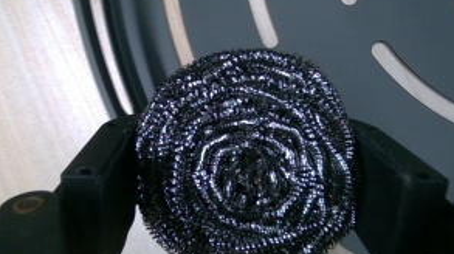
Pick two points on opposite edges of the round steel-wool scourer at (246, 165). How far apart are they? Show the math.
Real span ~ 4.3 cm
Opposite edges: (140, 169), (352, 163)
Span in pixels = sqrt((352 - 140)**2 + (169 - 163)**2) = 212 px
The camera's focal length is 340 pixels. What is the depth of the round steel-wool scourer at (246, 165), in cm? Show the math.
Depth = focal length * real span / span in pixels = 340 * 4.3 / 212 = 6.9 cm
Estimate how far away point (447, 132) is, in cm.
14.8
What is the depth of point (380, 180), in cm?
7.0
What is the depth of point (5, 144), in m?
0.177
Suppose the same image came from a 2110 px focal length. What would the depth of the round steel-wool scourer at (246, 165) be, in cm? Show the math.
Depth = focal length * real span / span in pixels = 2110 * 4.3 / 212 = 42.8 cm
